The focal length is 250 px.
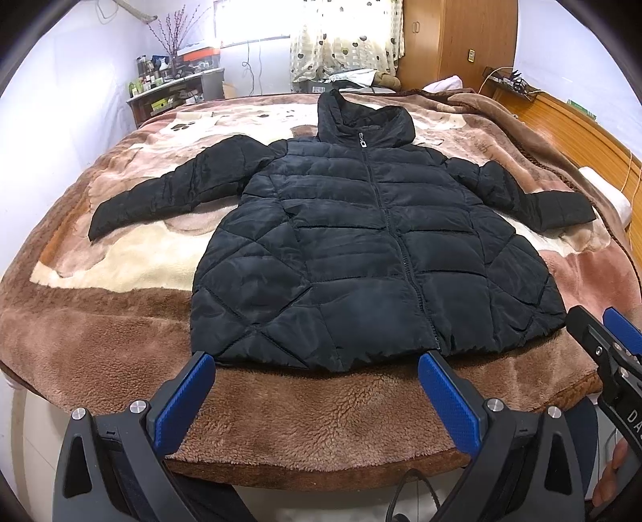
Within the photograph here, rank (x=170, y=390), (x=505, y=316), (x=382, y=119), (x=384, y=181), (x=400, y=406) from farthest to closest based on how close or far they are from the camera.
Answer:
1. (x=382, y=119)
2. (x=384, y=181)
3. (x=505, y=316)
4. (x=400, y=406)
5. (x=170, y=390)

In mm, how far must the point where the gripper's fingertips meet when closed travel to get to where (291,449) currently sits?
126

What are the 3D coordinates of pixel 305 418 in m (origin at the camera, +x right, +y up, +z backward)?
(-0.011, -0.122, -0.197)

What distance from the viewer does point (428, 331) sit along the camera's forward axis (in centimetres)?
22.7

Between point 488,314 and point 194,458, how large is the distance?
13.69 inches

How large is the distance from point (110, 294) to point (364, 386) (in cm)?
39.4

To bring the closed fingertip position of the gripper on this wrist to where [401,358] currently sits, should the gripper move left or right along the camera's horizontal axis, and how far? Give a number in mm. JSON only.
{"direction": "right", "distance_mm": 80}

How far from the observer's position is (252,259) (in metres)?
0.292

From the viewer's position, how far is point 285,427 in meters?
0.191

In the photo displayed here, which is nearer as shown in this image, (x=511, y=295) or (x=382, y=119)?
(x=511, y=295)

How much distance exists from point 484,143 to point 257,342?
0.899m

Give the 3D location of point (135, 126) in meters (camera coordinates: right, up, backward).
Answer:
(-1.523, 1.282, -1.337)

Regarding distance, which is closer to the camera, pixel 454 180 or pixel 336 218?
pixel 336 218

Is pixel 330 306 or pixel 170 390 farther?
pixel 330 306

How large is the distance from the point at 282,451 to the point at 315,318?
13.6 cm

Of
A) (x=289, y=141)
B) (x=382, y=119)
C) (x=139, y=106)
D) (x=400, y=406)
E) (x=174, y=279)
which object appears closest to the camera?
(x=400, y=406)

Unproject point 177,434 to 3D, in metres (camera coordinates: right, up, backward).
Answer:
(-0.050, -0.054, -0.065)

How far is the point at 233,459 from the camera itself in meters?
0.171

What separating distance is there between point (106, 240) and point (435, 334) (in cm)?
59.4

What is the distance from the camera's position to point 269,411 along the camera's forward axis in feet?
0.652

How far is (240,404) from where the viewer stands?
19.9cm

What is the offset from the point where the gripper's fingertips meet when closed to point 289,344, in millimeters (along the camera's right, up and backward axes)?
(-28, -26, -101)

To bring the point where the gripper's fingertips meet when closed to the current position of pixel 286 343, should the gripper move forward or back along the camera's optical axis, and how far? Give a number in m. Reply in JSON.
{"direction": "forward", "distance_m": 0.101}

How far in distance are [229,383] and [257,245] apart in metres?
0.173

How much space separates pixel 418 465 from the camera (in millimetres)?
177

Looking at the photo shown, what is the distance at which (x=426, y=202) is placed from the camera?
391 mm

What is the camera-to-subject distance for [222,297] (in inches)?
10.24
